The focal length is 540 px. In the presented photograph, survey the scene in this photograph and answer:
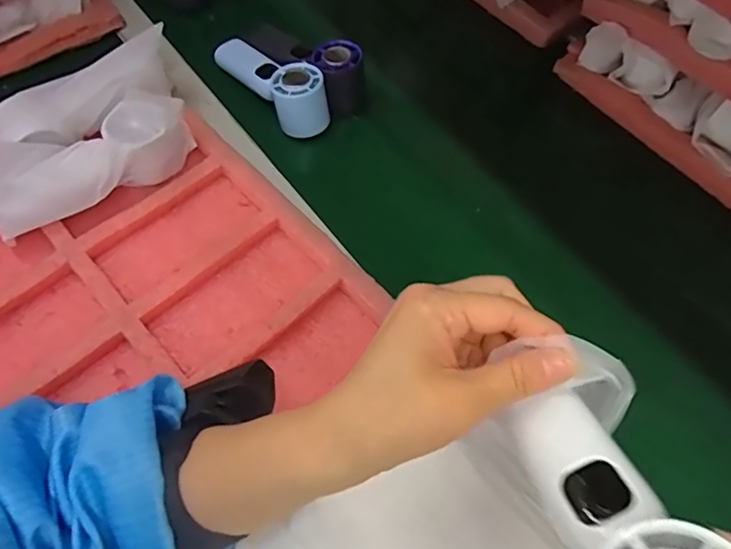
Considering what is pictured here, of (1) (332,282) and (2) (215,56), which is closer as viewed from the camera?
(1) (332,282)

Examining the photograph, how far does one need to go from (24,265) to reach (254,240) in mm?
192

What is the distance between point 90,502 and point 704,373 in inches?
19.71

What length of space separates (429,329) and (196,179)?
34.0 cm

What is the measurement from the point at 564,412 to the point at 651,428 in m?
0.315

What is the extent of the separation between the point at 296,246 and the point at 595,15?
0.415 m

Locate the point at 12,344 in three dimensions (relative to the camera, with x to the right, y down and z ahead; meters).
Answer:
(-0.279, 0.054, 0.437)

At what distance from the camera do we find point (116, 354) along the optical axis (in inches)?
17.08

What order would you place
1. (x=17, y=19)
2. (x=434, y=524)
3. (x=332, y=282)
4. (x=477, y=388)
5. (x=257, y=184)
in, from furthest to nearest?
(x=17, y=19), (x=257, y=184), (x=332, y=282), (x=434, y=524), (x=477, y=388)

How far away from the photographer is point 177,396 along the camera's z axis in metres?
0.341

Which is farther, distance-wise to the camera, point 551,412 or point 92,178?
point 92,178

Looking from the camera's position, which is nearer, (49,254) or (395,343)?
(395,343)

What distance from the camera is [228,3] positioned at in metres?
0.663

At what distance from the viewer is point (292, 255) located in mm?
486

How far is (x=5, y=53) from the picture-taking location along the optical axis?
57.8 cm

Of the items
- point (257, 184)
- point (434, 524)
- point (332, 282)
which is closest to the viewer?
point (434, 524)

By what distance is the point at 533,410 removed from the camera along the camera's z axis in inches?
10.01

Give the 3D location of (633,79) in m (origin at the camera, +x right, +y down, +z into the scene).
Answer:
(0.294, -0.214, 0.574)

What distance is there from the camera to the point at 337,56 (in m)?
0.562

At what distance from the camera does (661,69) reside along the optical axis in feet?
1.802

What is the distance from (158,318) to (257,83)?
0.903ft

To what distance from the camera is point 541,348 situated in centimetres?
25.1

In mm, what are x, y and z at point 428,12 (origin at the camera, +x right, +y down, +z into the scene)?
(96, -400, 798)
